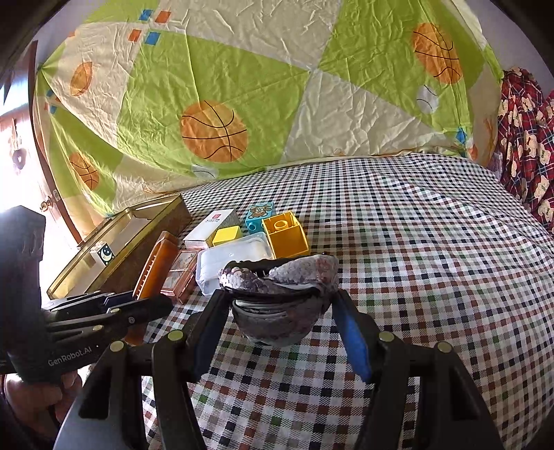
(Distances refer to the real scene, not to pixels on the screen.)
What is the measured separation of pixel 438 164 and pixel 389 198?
0.576 ft

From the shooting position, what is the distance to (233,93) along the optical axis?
35.9 centimetres

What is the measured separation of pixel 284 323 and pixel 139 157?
59.5 centimetres

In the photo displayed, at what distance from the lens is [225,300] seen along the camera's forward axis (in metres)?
0.108

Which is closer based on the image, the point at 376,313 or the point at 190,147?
the point at 376,313

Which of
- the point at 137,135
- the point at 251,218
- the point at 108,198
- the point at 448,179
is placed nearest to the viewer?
the point at 251,218

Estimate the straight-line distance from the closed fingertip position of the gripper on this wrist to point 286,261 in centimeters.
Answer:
2.5

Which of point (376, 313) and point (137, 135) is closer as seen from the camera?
point (376, 313)

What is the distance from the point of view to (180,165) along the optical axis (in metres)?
0.480

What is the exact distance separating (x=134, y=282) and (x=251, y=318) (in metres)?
0.226

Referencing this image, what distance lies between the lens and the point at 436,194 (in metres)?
0.247

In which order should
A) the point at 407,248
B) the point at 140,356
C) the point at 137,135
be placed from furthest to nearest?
the point at 137,135
the point at 407,248
the point at 140,356

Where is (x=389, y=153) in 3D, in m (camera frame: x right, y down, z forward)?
(0.241, -0.188, 0.398)

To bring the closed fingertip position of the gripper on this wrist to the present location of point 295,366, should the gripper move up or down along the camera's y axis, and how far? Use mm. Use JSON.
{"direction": "down", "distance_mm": 50}

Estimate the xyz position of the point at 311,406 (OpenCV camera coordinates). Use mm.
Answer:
(19, 103, 99)

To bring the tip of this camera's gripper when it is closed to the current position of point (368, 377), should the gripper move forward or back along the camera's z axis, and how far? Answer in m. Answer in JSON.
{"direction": "back", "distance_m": 0.069}

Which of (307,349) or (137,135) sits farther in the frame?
(137,135)

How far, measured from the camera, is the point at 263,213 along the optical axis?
0.824 feet

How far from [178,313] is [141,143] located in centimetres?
48.0

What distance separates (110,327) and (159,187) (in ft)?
1.782

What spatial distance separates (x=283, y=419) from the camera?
9.6 centimetres

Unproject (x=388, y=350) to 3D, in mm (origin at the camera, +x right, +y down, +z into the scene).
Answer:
(41, 43, 65)

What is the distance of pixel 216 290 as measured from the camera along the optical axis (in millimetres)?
112

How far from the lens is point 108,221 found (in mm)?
544

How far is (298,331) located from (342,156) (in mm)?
416

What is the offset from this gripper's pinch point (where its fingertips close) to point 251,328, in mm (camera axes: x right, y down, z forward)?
(-15, 10, -27)

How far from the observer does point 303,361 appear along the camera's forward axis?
12.7cm
